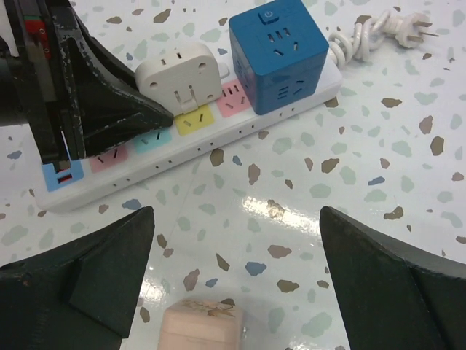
Tell me if the white adapter at (180, 79) would slide into a 0.1m opening without touching the sides. (Y/N) Y.
The white power strip at (206, 129) or the blue cube at (279, 44): which one is farther away from the camera? The white power strip.
How far off is the white adapter at (180, 79) from the white power strip at (206, 129), in metres? 0.053m.
How far is the white adapter at (180, 79) from where the picture was taken, in metres? 0.218m.
